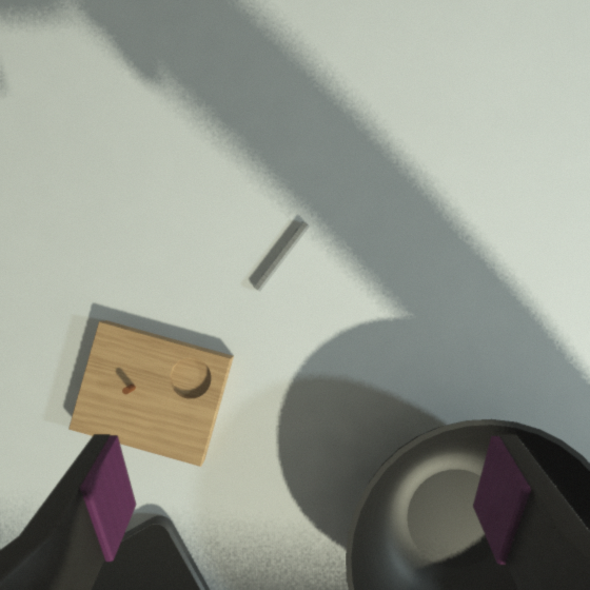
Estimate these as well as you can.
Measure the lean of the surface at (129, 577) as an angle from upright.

Around 90 degrees

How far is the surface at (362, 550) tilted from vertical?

Around 33 degrees

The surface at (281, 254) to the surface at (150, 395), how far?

Around 12 centimeters

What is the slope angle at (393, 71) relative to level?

Around 0 degrees

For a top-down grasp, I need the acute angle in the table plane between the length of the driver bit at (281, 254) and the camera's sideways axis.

Around 53 degrees

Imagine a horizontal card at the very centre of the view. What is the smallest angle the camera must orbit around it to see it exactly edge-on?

Around 89 degrees

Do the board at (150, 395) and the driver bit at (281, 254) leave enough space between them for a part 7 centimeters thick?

No

